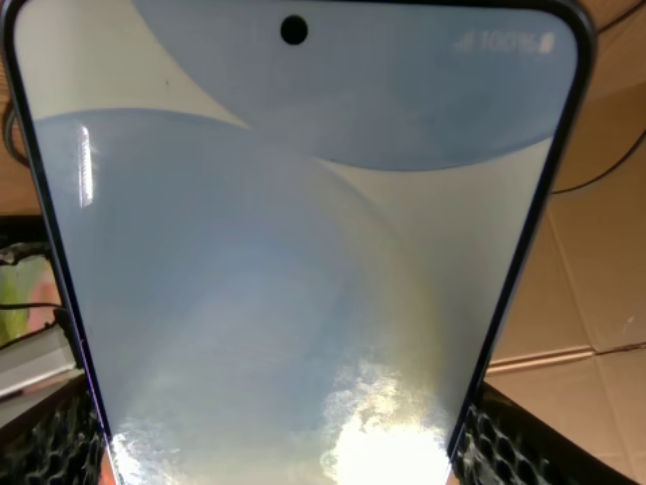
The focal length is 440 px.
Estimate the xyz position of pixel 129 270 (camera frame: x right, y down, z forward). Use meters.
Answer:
(-0.033, 0.005, 0.071)

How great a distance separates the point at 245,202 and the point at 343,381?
40 mm

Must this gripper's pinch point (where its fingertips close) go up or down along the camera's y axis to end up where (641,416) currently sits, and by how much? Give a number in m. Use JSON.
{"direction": "down", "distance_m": 0.290}

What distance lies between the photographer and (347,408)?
86mm

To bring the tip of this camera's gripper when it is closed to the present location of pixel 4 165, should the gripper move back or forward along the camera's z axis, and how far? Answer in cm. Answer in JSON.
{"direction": "forward", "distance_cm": 18.8}

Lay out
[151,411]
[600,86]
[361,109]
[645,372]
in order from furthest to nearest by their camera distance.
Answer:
[645,372], [600,86], [151,411], [361,109]

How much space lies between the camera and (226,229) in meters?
0.069

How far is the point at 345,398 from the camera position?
0.085 m

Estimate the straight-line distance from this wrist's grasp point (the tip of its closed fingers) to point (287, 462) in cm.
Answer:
1.4

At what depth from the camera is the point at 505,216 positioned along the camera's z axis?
6.9cm

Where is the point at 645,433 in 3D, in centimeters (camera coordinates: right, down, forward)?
(59.6, 35.4, 85.2)

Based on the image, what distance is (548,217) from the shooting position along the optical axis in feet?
2.870

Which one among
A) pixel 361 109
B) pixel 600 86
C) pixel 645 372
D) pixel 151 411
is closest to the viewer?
pixel 361 109

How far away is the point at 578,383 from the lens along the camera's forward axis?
874mm

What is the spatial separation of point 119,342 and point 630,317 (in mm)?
991

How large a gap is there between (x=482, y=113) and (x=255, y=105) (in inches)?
1.24

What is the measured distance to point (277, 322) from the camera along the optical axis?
7.7 centimetres

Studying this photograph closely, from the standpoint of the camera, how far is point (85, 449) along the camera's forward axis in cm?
7.8

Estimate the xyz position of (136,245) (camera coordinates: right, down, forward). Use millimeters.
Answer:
(-31, 1, 69)

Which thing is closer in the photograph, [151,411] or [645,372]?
[151,411]

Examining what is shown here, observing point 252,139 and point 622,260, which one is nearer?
point 252,139

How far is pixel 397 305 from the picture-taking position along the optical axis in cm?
7.6

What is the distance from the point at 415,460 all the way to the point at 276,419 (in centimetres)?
3.1

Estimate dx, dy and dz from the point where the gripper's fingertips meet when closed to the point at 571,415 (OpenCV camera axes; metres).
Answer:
(0.487, 0.301, 0.783)

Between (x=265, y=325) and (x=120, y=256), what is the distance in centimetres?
2.7

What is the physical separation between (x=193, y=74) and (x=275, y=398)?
0.060 m

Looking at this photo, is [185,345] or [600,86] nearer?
[185,345]
